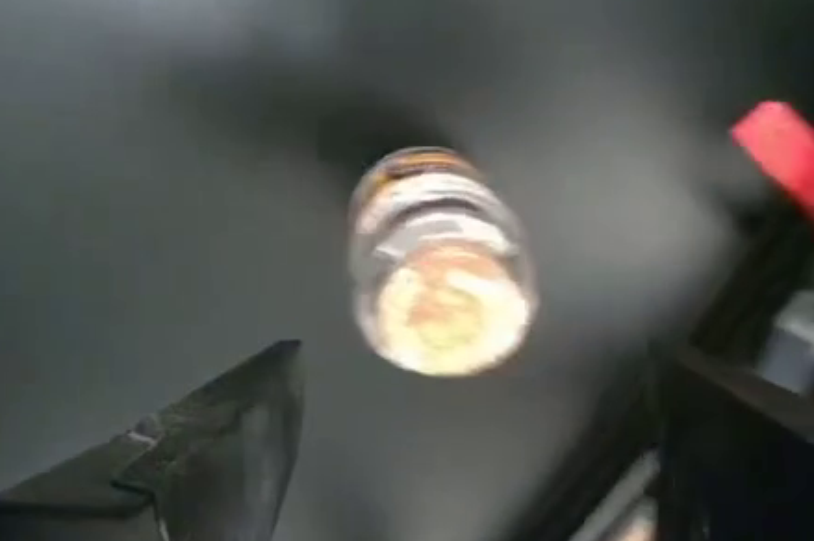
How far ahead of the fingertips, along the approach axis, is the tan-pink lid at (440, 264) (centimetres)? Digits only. 1.4
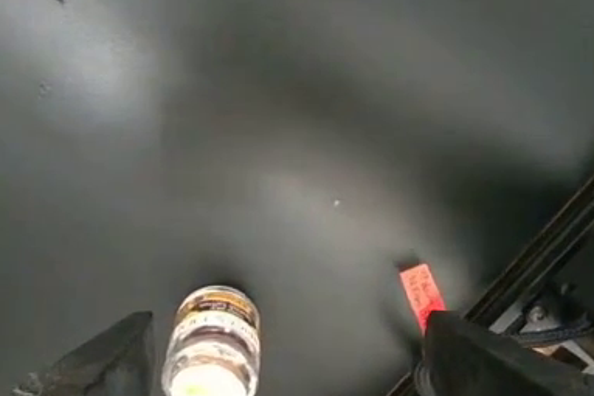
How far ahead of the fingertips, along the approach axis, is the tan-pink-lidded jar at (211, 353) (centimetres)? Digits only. 7.5
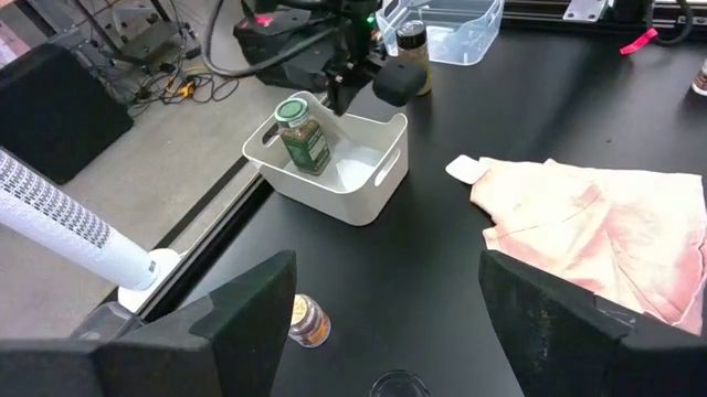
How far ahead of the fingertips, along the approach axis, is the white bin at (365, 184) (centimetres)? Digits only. 28.1
